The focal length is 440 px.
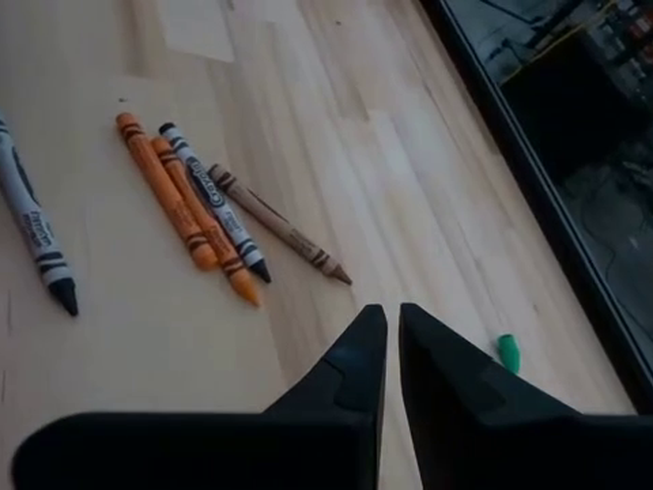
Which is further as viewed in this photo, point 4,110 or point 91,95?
point 91,95

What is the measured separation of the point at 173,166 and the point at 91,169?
0.033m

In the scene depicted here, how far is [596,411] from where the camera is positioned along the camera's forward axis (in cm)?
29.4

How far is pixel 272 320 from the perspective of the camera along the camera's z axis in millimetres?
201

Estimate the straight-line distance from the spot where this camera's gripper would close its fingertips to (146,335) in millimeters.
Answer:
106

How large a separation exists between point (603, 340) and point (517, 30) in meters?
3.324

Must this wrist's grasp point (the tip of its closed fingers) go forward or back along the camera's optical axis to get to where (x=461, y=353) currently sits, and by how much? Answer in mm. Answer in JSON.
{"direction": "back", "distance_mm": 32}

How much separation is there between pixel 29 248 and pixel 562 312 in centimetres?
33.8

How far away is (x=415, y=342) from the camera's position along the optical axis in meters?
0.082

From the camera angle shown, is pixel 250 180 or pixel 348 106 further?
pixel 348 106

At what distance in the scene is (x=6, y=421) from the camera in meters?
0.138

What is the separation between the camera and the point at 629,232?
2.360m

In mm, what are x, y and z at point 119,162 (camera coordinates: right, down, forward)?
(-91, -36, 200)

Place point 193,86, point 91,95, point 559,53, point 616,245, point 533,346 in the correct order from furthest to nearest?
point 616,245, point 559,53, point 533,346, point 193,86, point 91,95

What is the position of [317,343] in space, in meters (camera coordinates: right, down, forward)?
(-0.004, 0.046, 0.207)

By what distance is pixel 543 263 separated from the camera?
1.152 ft

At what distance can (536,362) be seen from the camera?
0.937ft

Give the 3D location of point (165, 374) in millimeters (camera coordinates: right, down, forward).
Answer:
(-60, 48, 167)

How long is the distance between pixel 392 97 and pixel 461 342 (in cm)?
30.3

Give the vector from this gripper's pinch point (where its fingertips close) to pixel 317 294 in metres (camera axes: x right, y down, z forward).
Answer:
(-0.020, 0.006, 0.112)

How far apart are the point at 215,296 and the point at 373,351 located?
0.128 meters

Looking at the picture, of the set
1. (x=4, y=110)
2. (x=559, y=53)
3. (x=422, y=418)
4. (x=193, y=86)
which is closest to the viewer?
(x=422, y=418)

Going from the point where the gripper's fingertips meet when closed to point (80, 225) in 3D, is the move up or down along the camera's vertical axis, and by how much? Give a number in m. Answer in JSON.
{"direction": "up", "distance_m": 0.027}

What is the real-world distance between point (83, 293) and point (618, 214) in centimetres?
283.2

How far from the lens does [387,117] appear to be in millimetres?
332

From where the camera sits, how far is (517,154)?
0.394 meters
